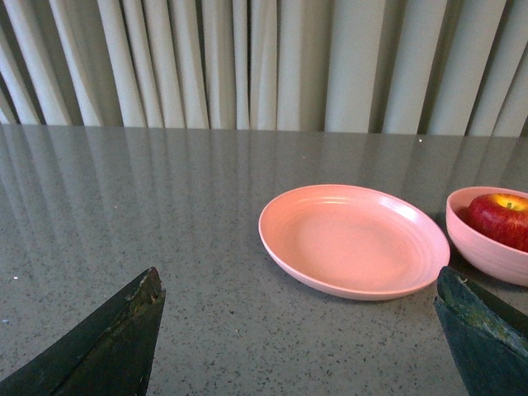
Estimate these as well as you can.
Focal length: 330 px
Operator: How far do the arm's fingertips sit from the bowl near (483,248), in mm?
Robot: 267 mm
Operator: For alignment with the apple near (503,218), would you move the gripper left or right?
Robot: right
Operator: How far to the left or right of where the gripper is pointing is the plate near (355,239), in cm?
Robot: 9.4 cm right
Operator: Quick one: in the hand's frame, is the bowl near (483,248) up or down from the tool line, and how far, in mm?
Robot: 112 mm down
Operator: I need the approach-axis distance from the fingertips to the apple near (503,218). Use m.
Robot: 0.186 m
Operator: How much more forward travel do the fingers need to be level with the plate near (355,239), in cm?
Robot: 22.3 cm
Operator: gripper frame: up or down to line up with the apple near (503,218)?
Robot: down
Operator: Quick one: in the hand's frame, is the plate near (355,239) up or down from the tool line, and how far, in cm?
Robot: 15.2 cm down
